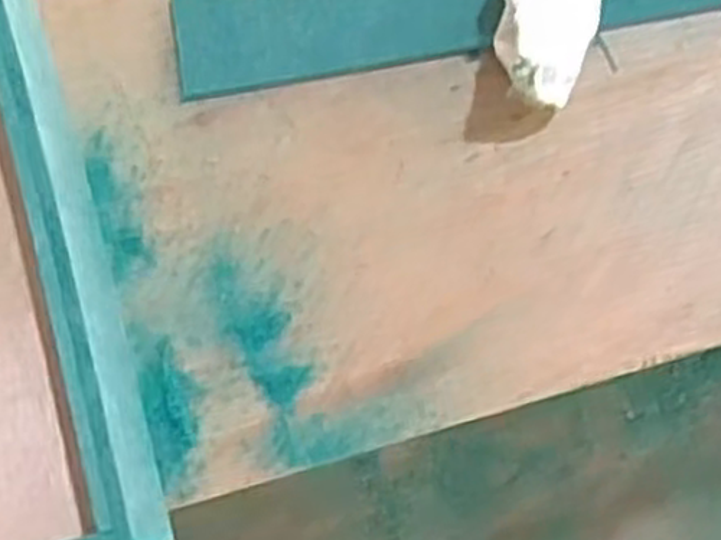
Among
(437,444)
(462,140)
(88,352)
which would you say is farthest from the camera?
(437,444)

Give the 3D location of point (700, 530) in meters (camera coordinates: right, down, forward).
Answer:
(0.377, 0.290, 1.208)

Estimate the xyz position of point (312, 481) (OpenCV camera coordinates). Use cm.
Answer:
(-5.3, 23.6, 124.9)

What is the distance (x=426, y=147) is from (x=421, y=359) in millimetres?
94

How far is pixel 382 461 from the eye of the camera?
125.2 cm

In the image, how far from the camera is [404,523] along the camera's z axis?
1.250 metres

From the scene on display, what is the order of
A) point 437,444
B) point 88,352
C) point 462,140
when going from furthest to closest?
point 437,444, point 462,140, point 88,352

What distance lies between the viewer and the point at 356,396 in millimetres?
477

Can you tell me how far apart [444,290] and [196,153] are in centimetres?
12.8

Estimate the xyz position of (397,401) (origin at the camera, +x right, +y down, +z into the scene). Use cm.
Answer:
(1.6, 5.6, 47.5)

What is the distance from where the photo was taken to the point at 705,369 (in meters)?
1.214

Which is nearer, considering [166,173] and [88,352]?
[88,352]

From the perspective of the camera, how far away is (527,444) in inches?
48.45

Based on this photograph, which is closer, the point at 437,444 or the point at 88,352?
the point at 88,352

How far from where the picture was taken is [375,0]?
1.615 feet

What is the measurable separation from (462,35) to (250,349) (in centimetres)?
16.8

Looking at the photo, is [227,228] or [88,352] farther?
[227,228]

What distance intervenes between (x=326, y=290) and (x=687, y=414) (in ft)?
2.738

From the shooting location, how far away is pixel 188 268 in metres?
0.493

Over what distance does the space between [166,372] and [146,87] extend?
0.423 feet

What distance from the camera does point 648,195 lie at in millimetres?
477

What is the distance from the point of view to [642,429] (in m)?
1.209

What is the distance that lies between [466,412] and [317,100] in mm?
153
